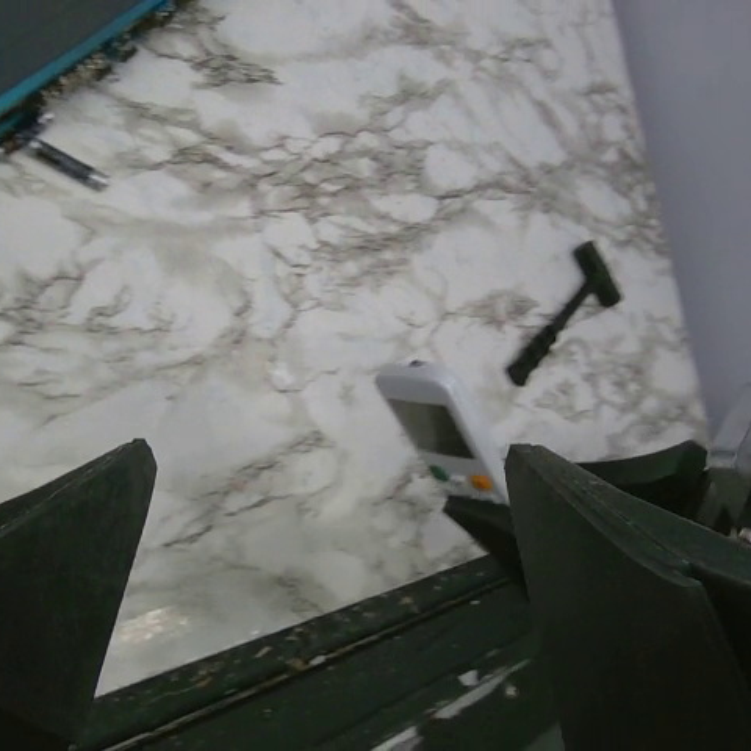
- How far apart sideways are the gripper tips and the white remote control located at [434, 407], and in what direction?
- To line the gripper up with the white remote control located at [434, 407], it needs to move 4.1 centimeters right.
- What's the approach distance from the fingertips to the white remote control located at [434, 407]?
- To be level with the white remote control located at [434, 407], the gripper must still advance 9.0 centimeters.
